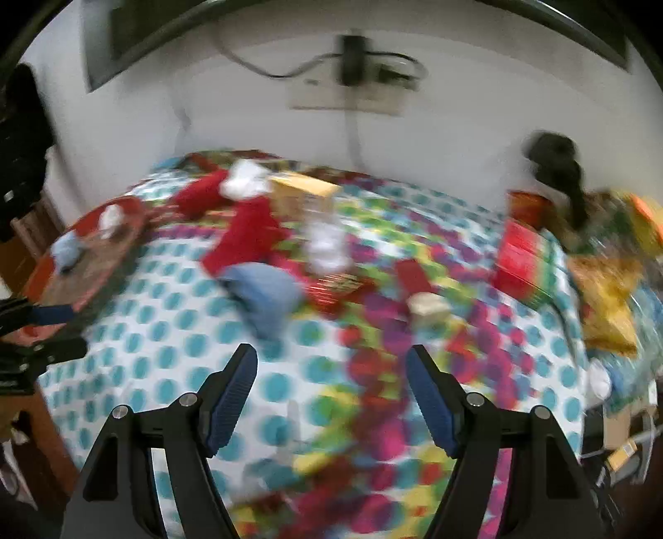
**How far is the red carton seen at column 524, row 259 from me, looking through this camera (cm)? No need to be exact.**
22 centimeters from the camera.

**Let me check the distance from the red carton seen at column 524, row 259 to the small beige block seen at column 429, row 307. Use cm. No need to be exact.**
~14 centimeters

**what is distance of the small beige block seen at column 429, row 307 to the camera
Use cm. No need to be exact.**
About 19 centimeters from the camera.

**Find the depth of the surface at column 149, row 110. Use cm. No need to be exact.**
I'd say 38 centimeters.

**Tell me the distance from the viewpoint to the surface at column 238, row 107. Use cm. No need to be exact.**
The depth is 35 centimeters.

